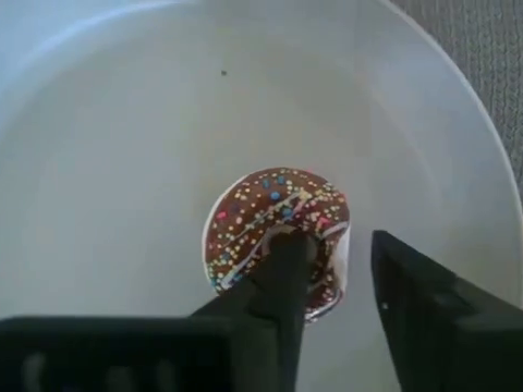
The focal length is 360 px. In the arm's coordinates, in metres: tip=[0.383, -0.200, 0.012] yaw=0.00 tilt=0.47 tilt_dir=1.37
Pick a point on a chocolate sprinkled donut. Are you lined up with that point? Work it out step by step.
Chocolate sprinkled donut: at (252, 210)
Spot straight below the gripper: (335, 255)
Error right in the picture ≈ -0.026 m
Error up in the picture ≈ 0.013 m
Picture right, in the arm's axes = (cos(yaw), sin(yaw)) = (cos(0.00), sin(0.00)) = (1.000, 0.000)
Picture up, in the arm's axes = (-sin(yaw), cos(yaw)) = (0.000, 1.000)
Move = error right · picture right + error up · picture up = -0.026 · (1.000, 0.000) + 0.013 · (0.000, 1.000) = (-0.026, 0.013) m
Target = tip + move = (0.383, -0.200) + (-0.026, 0.013) = (0.357, -0.187) m
Distance to move = √((-0.026)² + 0.013²) = 0.029 m
Lined up (within 0.02 m)? 0.029 ≥ 0.02, so no
